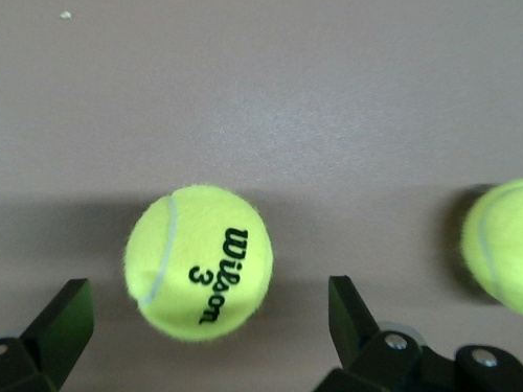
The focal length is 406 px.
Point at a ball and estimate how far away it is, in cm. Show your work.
Position in the image: (199, 260)
Endpoints: (130, 295), (266, 231)
Span in pixels = √((266 - 130)² + (295 - 231)²) = 150 px
Real span ≈ 6.5 cm
Distance from the camera = focal length × real span / span in pixels = 406 × 6.5 / 150 = 17.6 cm
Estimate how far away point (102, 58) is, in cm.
22.7
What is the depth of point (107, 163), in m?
0.221
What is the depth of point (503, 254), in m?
0.182
